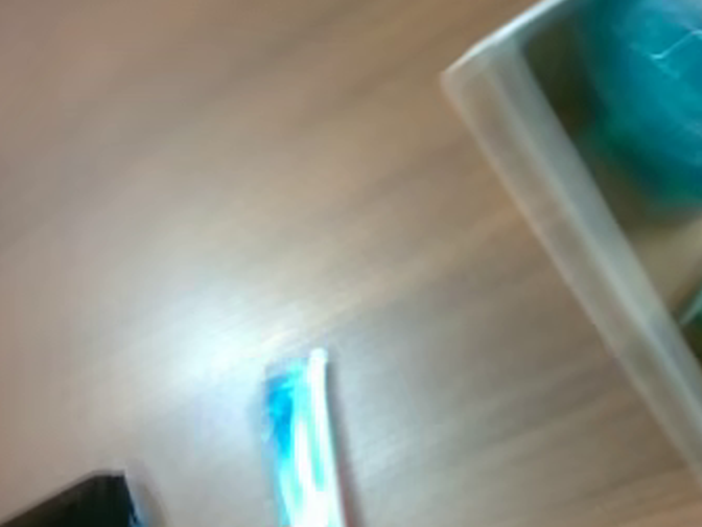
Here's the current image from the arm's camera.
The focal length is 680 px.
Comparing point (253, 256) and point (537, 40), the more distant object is point (253, 256).
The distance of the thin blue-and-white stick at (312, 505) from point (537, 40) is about 9.1 inches.
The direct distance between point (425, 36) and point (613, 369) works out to 7.3 inches.
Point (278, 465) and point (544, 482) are 5.1 inches apart.
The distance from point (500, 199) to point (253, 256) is 5.1 inches.
